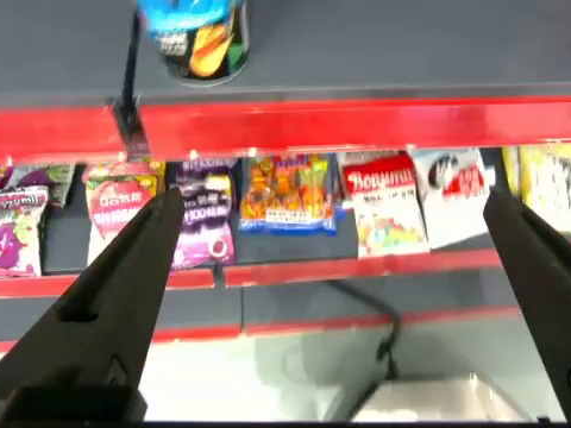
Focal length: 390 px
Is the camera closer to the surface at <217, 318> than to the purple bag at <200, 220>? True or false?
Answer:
false
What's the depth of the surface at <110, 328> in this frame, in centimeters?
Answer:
around 8.1 centimeters
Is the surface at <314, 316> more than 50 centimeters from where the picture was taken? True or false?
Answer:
true
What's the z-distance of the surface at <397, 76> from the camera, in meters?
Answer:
around 0.274 meters
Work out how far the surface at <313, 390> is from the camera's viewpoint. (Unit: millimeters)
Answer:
around 998 millimeters
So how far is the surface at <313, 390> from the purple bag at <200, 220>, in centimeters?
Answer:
around 60.5 centimeters
